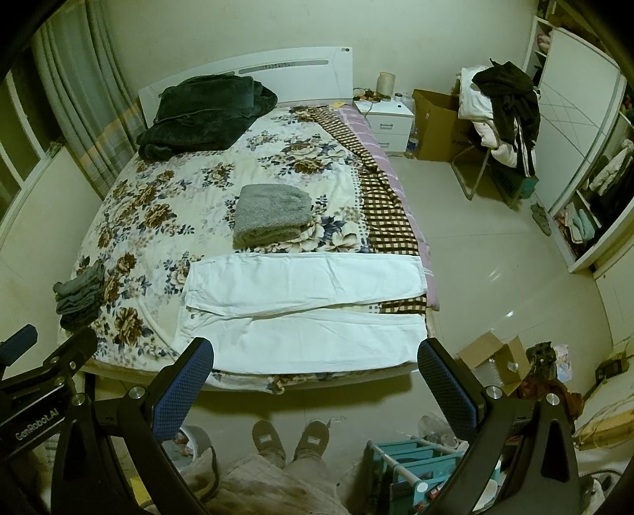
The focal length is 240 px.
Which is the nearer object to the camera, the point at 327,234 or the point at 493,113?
the point at 327,234

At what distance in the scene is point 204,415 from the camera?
1.016m

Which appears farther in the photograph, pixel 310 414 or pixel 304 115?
pixel 304 115

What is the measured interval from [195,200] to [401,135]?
172.4 cm

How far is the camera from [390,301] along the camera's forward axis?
80.1 cm

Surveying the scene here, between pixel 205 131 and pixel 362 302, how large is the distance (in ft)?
4.462

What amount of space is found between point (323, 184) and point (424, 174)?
4.259 ft

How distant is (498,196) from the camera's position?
179.3 cm

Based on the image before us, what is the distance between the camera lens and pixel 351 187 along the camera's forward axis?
105.5cm

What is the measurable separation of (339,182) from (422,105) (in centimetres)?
143.4

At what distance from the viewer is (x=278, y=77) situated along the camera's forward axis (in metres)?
1.515

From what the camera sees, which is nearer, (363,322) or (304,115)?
(363,322)

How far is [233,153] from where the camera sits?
49.73 inches

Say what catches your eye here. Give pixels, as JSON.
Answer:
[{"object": "teal rack", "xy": [412, 472]}]

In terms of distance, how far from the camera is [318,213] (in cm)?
98.1

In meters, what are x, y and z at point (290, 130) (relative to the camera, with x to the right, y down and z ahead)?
(-0.161, -0.884, 1.375)

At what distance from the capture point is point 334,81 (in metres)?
1.588

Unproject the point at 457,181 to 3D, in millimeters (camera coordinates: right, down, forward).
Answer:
(1291, -795, 1858)
